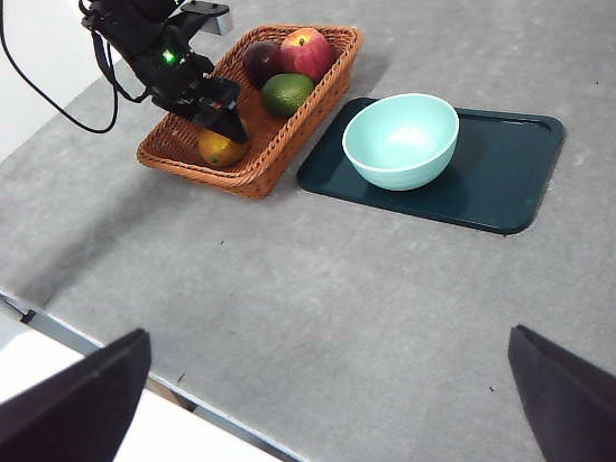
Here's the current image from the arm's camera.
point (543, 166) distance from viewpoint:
502 mm
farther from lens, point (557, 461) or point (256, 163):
Point (256, 163)
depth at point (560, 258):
439 mm
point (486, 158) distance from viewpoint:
534 mm
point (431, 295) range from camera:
455 mm
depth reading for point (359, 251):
510 mm
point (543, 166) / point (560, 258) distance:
110 mm
